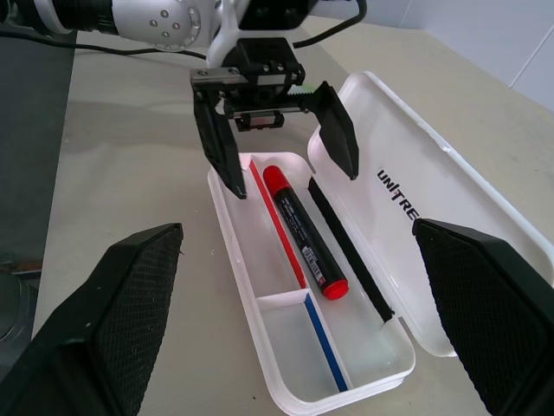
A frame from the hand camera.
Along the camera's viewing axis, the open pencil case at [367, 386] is 17.5 centimeters out.
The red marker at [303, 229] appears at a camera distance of 24.5 centimeters.
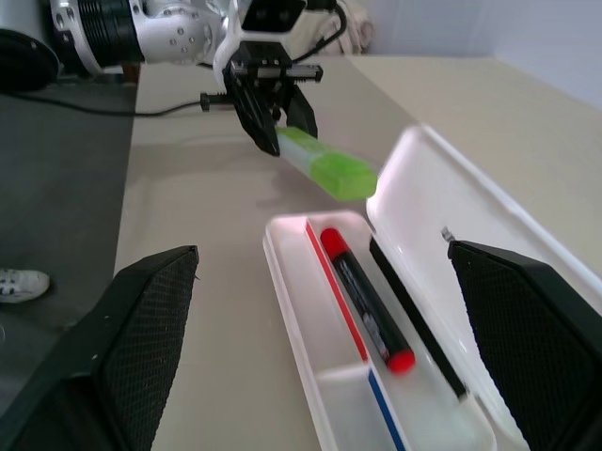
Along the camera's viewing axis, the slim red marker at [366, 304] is 24.4 centimeters out.
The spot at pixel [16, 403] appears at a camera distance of 5.1 centimeters.
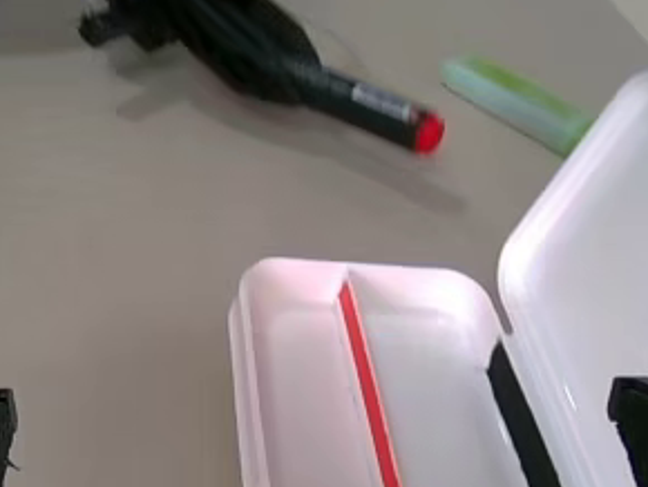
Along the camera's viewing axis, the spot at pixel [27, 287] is 29.6 centimeters out.
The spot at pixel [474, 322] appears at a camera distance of 30.4 centimeters.
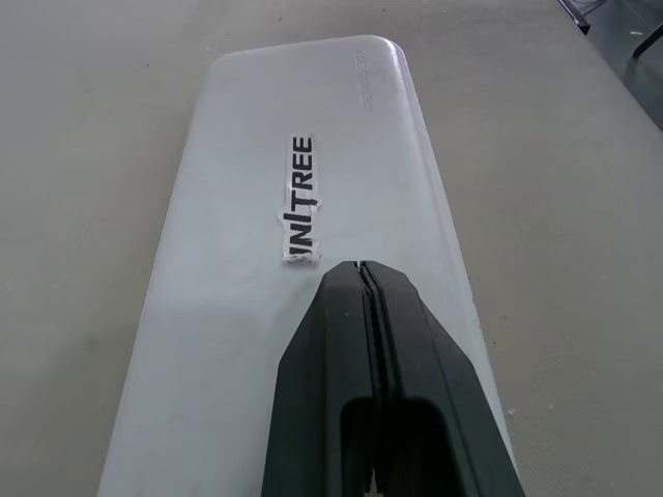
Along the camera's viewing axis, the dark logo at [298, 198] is 11.8 centimeters out.
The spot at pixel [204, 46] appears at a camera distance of 22.6 centimeters.
